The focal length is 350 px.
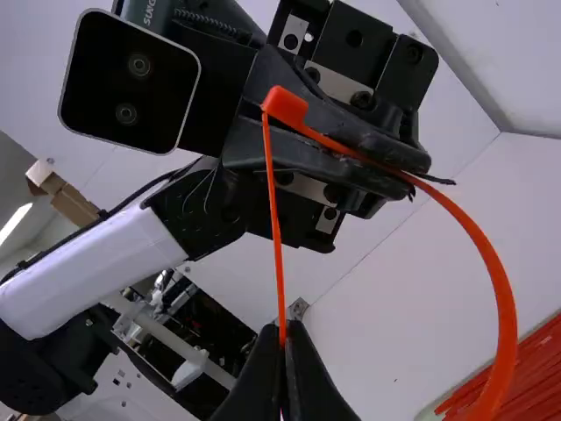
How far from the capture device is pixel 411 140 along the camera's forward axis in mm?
112

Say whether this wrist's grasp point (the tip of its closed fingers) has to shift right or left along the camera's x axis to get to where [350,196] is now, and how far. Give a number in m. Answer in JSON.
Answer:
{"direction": "right", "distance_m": 0.026}

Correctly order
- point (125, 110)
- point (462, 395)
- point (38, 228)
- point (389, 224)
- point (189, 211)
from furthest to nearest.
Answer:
point (38, 228) → point (389, 224) → point (462, 395) → point (189, 211) → point (125, 110)

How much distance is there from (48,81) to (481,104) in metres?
0.933

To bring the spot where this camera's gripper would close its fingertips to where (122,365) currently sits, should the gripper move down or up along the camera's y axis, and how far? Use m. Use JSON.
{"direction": "down", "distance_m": 0.128}

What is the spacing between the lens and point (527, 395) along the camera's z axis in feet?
1.259

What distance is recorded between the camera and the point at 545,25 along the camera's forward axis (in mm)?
495

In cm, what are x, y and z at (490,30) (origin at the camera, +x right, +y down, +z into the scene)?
(36.5, -32.2, 59.5)

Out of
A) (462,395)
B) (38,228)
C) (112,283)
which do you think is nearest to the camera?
(112,283)

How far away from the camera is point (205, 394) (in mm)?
1208

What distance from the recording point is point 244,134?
0.408 ft

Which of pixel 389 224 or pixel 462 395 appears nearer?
pixel 462 395

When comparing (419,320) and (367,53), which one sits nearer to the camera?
(367,53)

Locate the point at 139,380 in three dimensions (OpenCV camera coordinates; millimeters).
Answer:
(-157, 183, 376)

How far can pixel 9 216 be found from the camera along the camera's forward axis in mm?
3766

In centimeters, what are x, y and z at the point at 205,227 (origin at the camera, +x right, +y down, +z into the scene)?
(-5.2, 0.9, 23.8)

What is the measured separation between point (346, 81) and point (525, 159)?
0.701 meters

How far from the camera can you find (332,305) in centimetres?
81.3

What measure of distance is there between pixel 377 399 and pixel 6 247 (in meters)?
5.064

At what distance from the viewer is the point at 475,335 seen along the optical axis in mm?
486

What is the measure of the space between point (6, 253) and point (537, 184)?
17.687ft

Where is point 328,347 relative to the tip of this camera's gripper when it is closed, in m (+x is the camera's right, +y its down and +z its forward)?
(0.097, 0.243, 0.620)

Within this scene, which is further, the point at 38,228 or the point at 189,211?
the point at 38,228

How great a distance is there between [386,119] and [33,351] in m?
0.348

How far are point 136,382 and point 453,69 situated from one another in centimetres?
82.4

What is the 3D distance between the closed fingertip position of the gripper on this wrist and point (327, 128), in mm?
58

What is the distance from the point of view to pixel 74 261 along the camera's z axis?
0.273 m
